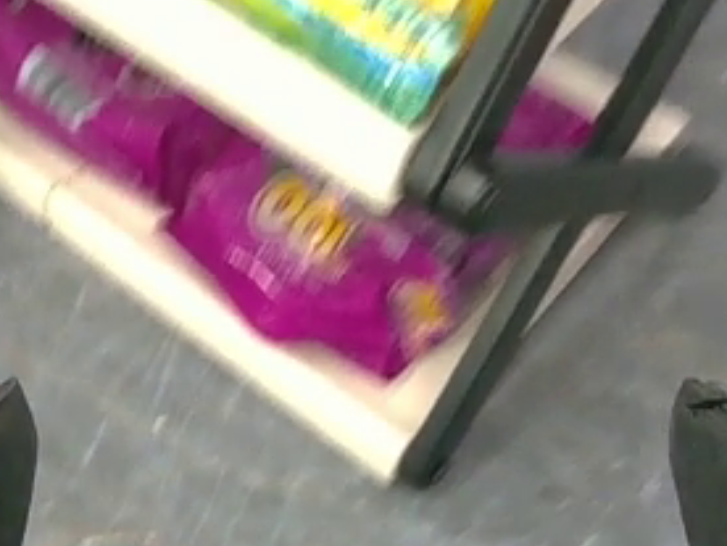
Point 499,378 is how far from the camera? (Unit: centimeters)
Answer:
Looks like 54.1 centimeters.
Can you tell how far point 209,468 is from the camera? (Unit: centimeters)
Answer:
The camera is 51.9 centimeters from point 209,468.
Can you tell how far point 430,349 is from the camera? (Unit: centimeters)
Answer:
Looks like 52.0 centimeters.
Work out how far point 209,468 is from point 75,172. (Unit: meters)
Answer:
Approximately 0.172 meters.
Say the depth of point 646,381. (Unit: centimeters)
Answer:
53.9 centimeters from the camera.
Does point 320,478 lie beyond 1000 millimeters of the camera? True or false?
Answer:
False
